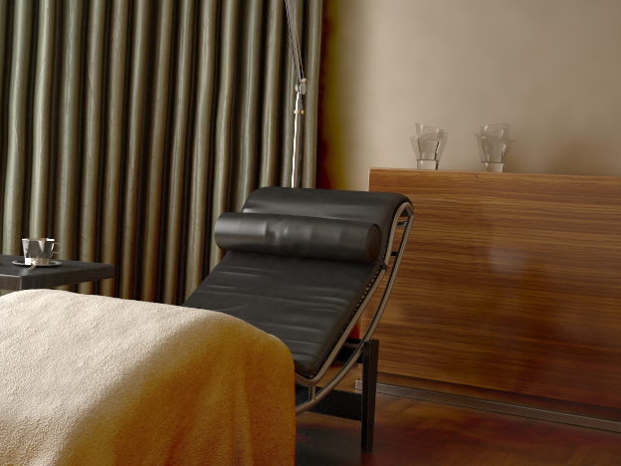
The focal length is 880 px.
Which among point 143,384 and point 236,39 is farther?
point 236,39

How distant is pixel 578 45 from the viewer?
141 inches

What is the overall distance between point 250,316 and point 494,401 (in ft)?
3.81

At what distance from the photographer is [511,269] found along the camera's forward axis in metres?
3.29

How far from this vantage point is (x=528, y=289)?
326 cm

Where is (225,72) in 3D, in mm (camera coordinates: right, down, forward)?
(-367, -693, 3757)

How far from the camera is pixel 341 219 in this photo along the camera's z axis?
2818 millimetres

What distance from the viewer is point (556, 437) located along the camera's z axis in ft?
9.94

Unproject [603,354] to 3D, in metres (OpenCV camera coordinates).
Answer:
(1.04, 0.43, 3.15)

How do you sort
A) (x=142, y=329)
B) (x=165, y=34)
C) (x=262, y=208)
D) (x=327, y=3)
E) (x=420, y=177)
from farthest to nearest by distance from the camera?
(x=327, y=3)
(x=165, y=34)
(x=420, y=177)
(x=262, y=208)
(x=142, y=329)

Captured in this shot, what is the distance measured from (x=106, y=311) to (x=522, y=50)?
238 cm

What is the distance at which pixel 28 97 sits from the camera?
3.53 meters

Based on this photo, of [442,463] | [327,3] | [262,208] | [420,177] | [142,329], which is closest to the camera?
[142,329]

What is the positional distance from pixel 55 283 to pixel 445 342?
155cm

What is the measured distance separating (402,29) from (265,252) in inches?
59.7

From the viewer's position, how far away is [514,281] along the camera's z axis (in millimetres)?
3285

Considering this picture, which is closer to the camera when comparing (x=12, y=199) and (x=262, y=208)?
(x=262, y=208)

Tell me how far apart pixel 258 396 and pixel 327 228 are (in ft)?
2.72

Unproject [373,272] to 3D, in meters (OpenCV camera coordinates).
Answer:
(0.20, 0.12, 2.78)

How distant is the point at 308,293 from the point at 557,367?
1070 mm

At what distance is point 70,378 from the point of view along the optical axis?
5.54ft

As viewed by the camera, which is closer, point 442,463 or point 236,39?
point 442,463

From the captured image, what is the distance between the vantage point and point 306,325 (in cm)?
259
